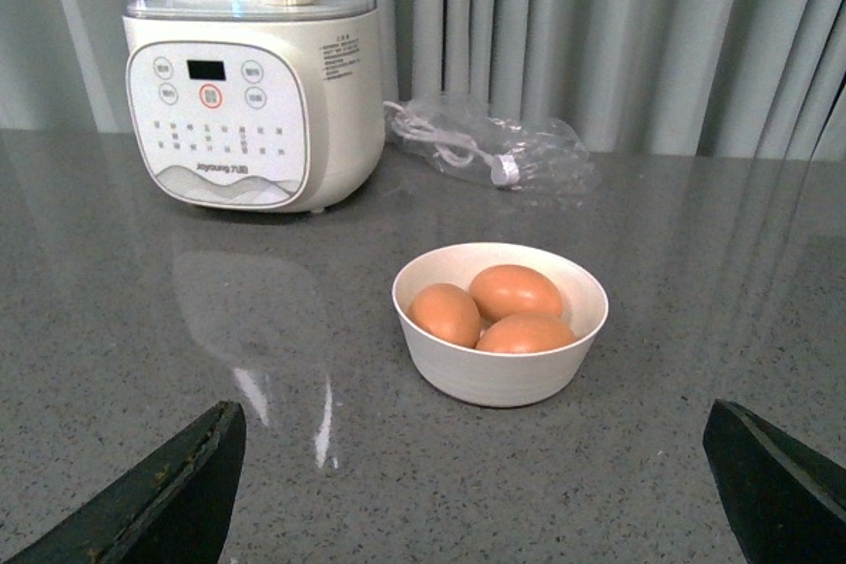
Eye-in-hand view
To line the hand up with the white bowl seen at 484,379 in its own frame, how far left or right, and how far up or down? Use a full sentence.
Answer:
To center the white bowl seen at 484,379 on the tool axis, the gripper moves 2.4 centimeters right and 10.9 centimeters down.
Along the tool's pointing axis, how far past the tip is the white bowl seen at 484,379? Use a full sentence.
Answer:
The forward offset of the white bowl from the gripper's fingertips along the gripper's pointing direction is 14.6 centimeters.
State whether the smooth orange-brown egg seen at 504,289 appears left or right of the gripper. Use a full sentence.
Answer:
To reach the smooth orange-brown egg seen at 504,289, the hand has to go right.
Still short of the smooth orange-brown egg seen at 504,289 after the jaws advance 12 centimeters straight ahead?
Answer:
yes
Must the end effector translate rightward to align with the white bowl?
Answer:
yes
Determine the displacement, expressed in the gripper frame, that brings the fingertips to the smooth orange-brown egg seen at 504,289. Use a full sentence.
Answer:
In the tool frame, the offset from the fingertips to the smooth orange-brown egg seen at 504,289 is 4.2 centimeters right, 9.8 centimeters down and 21.5 centimeters forward.
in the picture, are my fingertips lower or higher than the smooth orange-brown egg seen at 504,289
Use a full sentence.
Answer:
The fingertips are lower in the picture.
